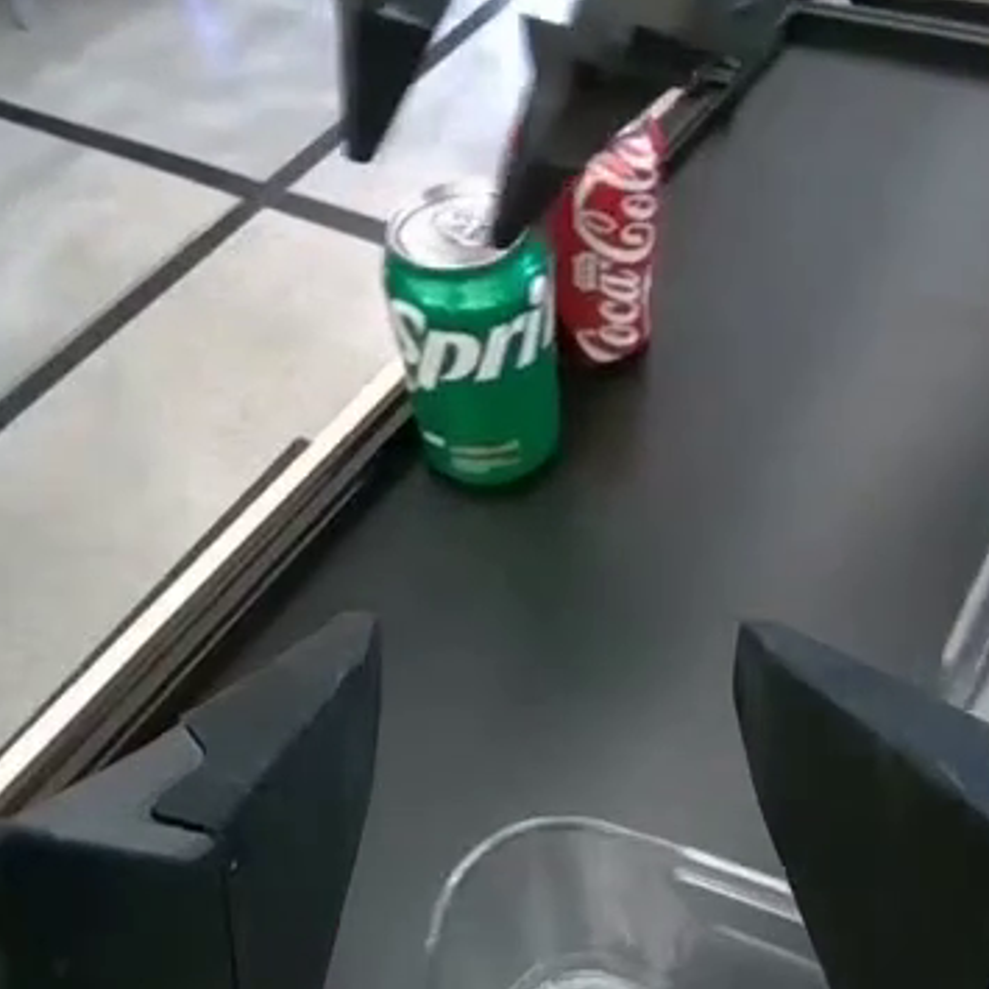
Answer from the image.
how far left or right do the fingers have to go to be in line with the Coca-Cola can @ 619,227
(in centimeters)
right: 5.0
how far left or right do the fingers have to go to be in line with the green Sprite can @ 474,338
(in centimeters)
left: 1.4
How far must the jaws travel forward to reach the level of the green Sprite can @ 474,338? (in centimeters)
26.1
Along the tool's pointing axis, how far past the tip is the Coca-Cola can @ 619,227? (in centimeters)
32.8
